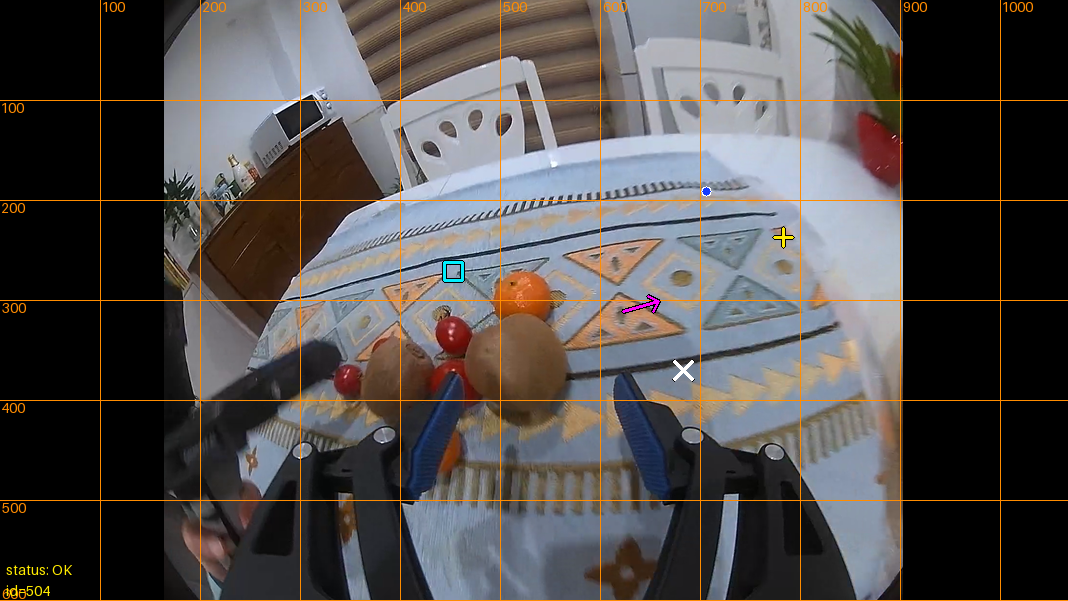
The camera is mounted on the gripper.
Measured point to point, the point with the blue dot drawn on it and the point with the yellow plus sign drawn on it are 10 centimeters apart.
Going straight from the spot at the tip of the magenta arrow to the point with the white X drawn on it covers 5 centimeters.
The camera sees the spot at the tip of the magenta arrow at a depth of 20 centimeters.
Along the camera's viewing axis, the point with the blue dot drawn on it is 26 centimeters out.
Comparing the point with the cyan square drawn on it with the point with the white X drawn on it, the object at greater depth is the point with the cyan square drawn on it.
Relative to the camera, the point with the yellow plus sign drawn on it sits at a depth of 20 centimeters.
